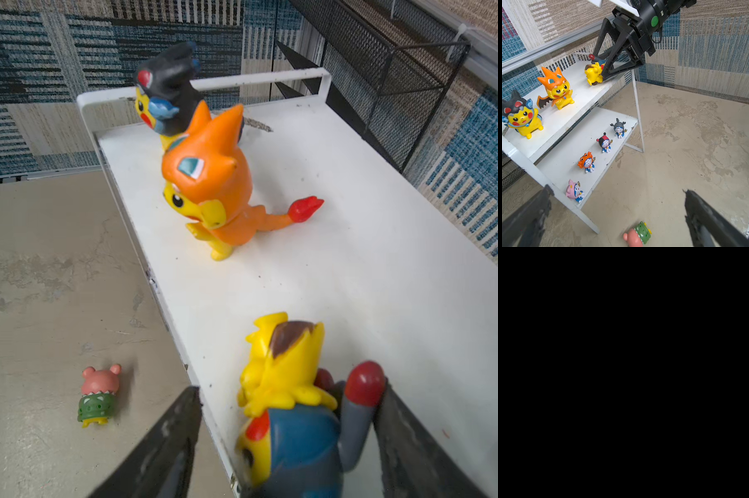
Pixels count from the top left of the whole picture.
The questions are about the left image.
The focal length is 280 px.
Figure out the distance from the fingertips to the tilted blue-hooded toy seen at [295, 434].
My estimate: 0.014 m.

